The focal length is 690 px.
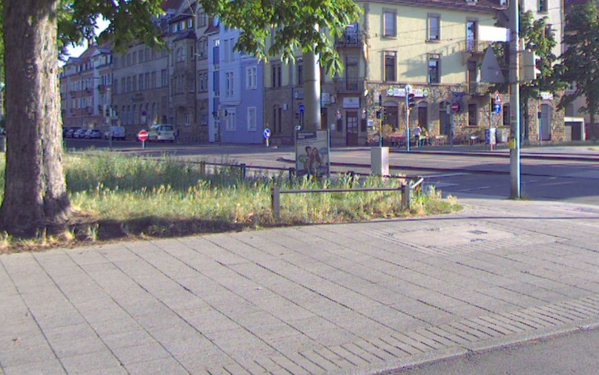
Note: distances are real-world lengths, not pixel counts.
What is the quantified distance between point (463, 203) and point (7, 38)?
676 cm

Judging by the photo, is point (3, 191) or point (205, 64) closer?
point (3, 191)

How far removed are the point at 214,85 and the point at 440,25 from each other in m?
27.4

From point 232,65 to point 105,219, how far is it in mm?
63567

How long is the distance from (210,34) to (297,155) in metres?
64.2

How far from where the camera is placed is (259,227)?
8424 millimetres

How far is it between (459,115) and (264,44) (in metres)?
50.5

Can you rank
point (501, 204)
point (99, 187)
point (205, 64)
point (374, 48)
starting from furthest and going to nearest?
point (205, 64) > point (374, 48) > point (99, 187) > point (501, 204)

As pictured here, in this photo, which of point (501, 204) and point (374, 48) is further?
point (374, 48)

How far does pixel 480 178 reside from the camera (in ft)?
58.6

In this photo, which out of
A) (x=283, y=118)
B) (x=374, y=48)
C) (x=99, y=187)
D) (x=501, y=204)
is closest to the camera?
(x=501, y=204)

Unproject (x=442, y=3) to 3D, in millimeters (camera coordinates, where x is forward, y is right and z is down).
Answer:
(57958, 12268, -15151)

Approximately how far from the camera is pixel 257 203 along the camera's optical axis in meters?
9.64

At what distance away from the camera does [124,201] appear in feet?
31.5

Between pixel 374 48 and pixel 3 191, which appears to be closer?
pixel 3 191

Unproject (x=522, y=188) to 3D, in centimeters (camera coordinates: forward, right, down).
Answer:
(1542, 503, 1)

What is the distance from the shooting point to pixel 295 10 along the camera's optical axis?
38.2ft

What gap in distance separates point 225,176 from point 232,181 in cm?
164

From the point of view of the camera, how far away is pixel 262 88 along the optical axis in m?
65.6

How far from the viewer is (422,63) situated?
57.5 m

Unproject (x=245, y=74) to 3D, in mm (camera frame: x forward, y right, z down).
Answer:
(68765, -5299, -10769)

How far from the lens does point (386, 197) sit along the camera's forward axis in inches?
424

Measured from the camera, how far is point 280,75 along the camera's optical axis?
205 feet
